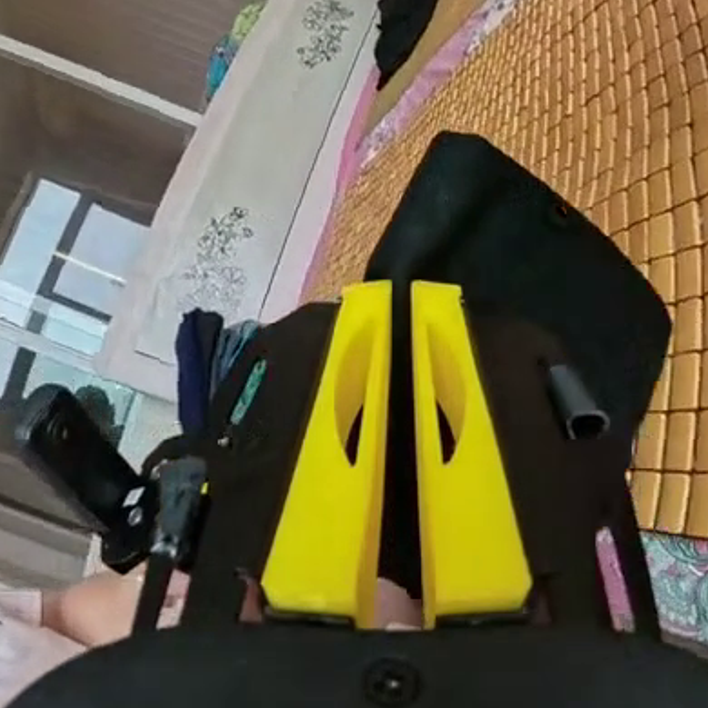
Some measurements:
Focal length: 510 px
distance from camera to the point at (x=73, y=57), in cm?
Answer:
176.9 centimeters
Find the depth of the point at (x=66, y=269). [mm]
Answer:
1821 millimeters
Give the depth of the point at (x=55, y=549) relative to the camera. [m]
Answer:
1.872 meters
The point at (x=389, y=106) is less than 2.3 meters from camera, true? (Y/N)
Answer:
Y
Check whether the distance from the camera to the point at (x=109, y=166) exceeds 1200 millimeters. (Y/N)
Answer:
Y
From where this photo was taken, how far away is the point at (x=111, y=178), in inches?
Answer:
73.4 inches
